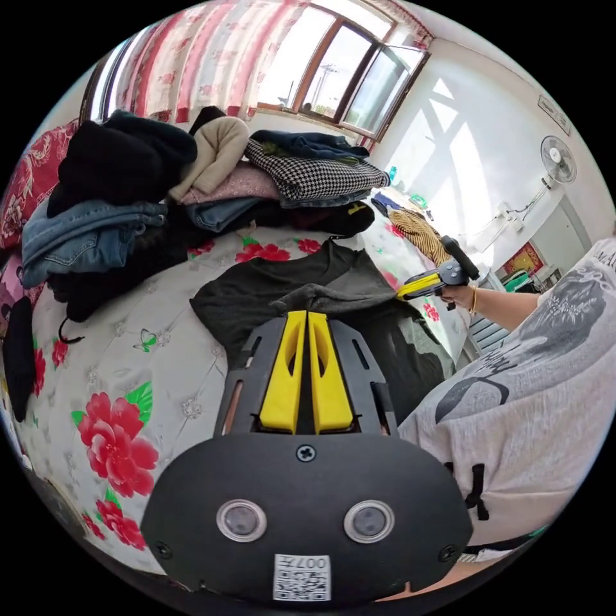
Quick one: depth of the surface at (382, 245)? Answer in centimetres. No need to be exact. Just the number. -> 76
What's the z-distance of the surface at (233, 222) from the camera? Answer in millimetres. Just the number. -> 471
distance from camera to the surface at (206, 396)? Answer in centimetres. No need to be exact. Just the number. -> 27
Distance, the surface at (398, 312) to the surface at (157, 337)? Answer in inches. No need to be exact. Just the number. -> 25
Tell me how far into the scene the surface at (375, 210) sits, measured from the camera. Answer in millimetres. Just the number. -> 1017
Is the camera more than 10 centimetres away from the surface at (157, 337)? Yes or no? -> yes
